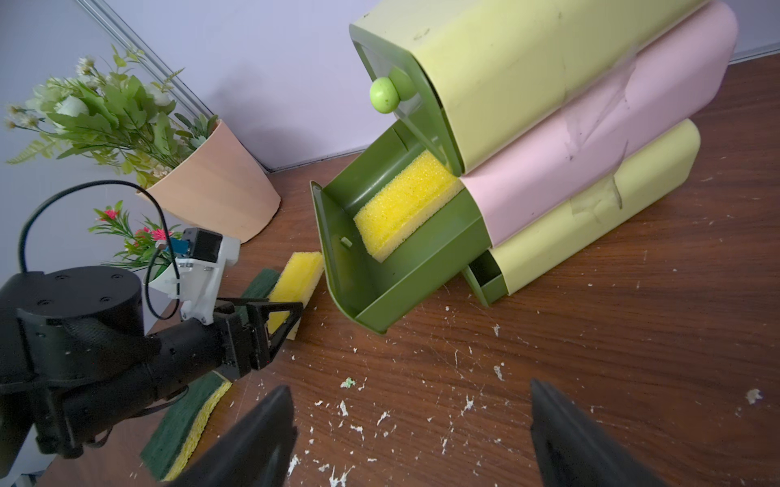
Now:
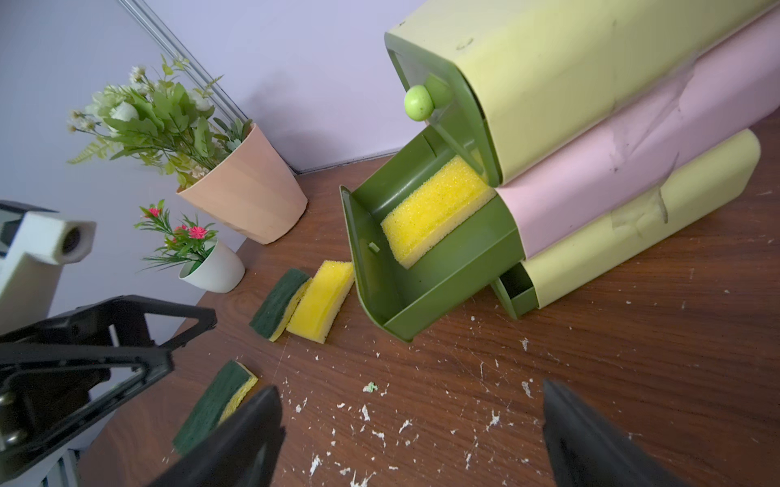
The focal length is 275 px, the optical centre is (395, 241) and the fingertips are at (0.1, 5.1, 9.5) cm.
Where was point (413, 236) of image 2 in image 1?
[386, 230]
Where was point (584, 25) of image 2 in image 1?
[532, 17]
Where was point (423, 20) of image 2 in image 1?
[384, 12]
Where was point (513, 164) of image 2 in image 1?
[474, 153]
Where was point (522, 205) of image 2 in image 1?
[486, 194]
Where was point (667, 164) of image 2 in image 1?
[618, 152]
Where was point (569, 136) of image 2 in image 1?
[526, 126]
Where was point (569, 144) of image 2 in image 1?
[527, 133]
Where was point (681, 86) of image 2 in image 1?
[625, 78]
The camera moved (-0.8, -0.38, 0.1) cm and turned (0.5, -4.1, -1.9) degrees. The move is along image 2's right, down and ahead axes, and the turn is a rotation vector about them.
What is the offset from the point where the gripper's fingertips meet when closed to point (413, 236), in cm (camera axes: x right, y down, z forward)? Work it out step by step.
Same point in image 1: (386, 230)
Lens distortion: small
Corrected for the turn = (386, 230) rotated by (-0.5, 4.1, 1.9) degrees = (406, 232)
Parallax in x = 406 - 413 = -7 px, too small to triangulate
Estimated depth ≈ 28.7 cm
Right of the camera = (x - centre x) × depth / focal length = (413 - 395) × 28.7 / 275 = 1.9 cm
Down from the camera = (y - centre y) × depth / focal length = (236 - 241) × 28.7 / 275 = -0.5 cm
Offset = (right, down, depth) - fingertips = (1.9, -0.5, 28.7) - (0.1, 5.1, 9.5) = (1.8, -5.6, 19.2) cm
Would the fingertips close on that exact spot? no
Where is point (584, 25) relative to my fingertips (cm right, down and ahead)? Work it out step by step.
Same point in image 1: (532, 17)
Lens distortion: small
Corrected for the turn = (532, 17) rotated by (-0.5, 4.1, 1.9) degrees = (564, 17)
Parallax in x = 564 - 584 = -20 px
Pixels from centre = 564 - 395 = 169 px
Depth = (focal length × move right - pixels from centre × move ahead) / parallax = (275 × (-0.8) - 169 × 0.1) / (-20) = (-220 - 16.9) / (-20) = -236.9 / (-20) = 11.8 cm
Right of the camera ≈ 8.2 cm
Down from the camera ≈ -8.7 cm
Offset = (right, down, depth) - fingertips = (8.2, -8.7, 11.8) - (0.1, 5.1, 9.5) = (8.1, -13.8, 2.3) cm
Would the fingertips close on that exact spot? no
